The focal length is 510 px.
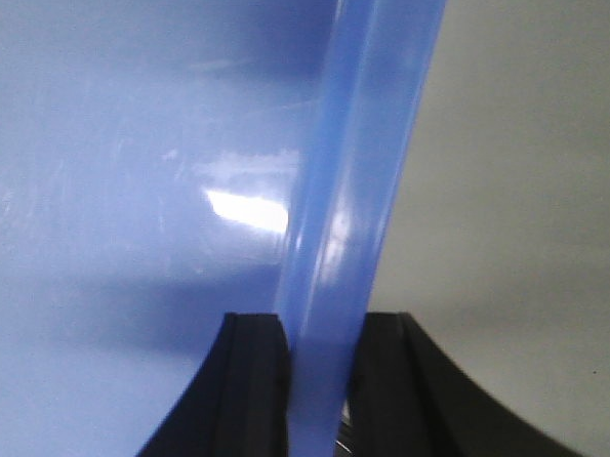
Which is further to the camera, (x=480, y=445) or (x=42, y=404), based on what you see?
(x=42, y=404)

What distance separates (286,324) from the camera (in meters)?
0.117

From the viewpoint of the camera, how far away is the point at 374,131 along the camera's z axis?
0.334 feet

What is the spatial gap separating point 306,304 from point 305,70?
71mm

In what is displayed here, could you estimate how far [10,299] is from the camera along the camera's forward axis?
155 millimetres

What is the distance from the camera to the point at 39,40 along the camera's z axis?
14.0 centimetres

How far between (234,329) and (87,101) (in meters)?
0.084

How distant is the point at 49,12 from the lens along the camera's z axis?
0.138m

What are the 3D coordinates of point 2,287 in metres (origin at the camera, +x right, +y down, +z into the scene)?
(-0.090, 0.018, 0.155)

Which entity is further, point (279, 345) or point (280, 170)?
point (280, 170)

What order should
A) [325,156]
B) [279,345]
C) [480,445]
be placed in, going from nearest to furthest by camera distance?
[480,445]
[279,345]
[325,156]

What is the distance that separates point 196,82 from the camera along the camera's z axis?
143mm

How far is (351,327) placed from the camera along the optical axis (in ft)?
0.332

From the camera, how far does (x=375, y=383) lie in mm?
87

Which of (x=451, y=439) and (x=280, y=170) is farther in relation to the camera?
(x=280, y=170)

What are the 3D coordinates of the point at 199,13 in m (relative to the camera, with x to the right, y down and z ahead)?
(-0.029, -0.060, 0.140)

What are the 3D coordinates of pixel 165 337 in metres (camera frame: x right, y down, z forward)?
(-0.044, 0.034, 0.161)

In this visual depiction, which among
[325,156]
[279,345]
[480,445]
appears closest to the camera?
[480,445]

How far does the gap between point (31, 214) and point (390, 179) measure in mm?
108

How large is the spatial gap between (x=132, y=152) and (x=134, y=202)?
1.5 centimetres

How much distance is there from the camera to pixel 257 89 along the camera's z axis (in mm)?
144

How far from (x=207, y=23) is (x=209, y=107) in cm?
2.3

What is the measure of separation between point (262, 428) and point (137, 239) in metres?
0.093
